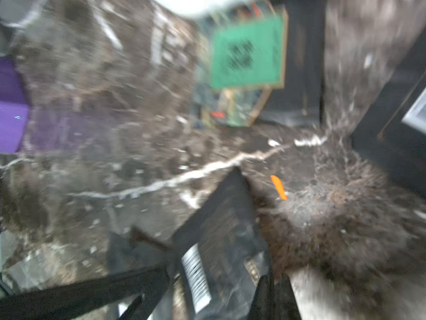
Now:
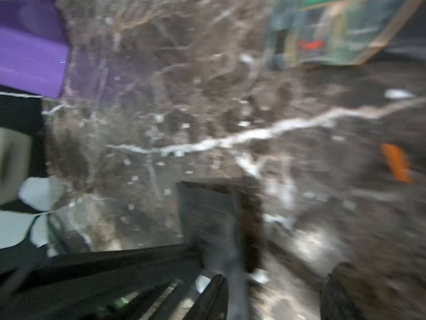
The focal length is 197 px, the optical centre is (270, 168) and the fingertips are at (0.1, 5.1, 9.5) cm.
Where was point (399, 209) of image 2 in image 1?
[284, 218]
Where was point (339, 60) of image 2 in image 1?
[237, 123]
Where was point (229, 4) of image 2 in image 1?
[166, 81]
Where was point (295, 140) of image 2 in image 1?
[219, 177]
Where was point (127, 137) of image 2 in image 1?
[88, 185]
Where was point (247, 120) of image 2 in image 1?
[186, 164]
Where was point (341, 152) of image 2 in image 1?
[248, 183]
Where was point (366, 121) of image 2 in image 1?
[260, 161]
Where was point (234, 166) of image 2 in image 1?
[179, 201]
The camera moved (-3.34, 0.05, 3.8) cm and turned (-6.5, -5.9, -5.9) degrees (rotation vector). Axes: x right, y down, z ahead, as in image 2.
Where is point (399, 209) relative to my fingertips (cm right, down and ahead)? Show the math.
Same point in image 1: (284, 218)
Lens distortion: small
Corrected for the turn = (284, 218) rotated by (6.5, 5.9, 5.9) degrees = (300, 197)
Shift in x = 300 - 399 = -99 px
Pixels from centre = 300 - 270 = 30 px
Depth = (focal length · move right - pixels from centre · move ahead) / shift = (197 · (-3.34) - 30 · 3.8) / (-99) = (-657.98 - 114) / (-99) = -771.98 / (-99) = 7.8 cm
Right of the camera = (x - centre x) · depth / focal length = (399 - 270) · 7.8 / 197 = 5.1 cm
Down from the camera = (y - centre y) · depth / focal length = (209 - 168) · 7.8 / 197 = 1.6 cm
Offset = (right, down, depth) - fingertips = (5.1, 1.6, 7.8) - (0.1, 5.1, 9.5) = (5.0, -3.5, -1.7) cm
Between the fingers? no
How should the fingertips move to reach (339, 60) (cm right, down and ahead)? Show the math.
Same point in image 1: (237, 123)
Lens distortion: small
Corrected for the turn = (237, 123) rotated by (6.5, 5.9, 5.9) degrees = (263, 97)
Shift in x = 263 - 339 = -76 px
Pixels from centre = 263 - 270 = -7 px
Depth = (focal length · move right - pixels from centre · move ahead) / shift = (197 · (-3.34) - (-7) · 3.8) / (-76) = (-657.98 - (-26.6)) / (-76) = -631.38 / (-76) = 8.3 cm
Right of the camera ≈ 2.9 cm
Down from the camera ≈ -4.3 cm
Offset = (right, down, depth) - fingertips = (2.9, -4.3, 8.3) - (0.1, 5.1, 9.5) = (2.8, -9.4, -1.2) cm
Between the fingers? no
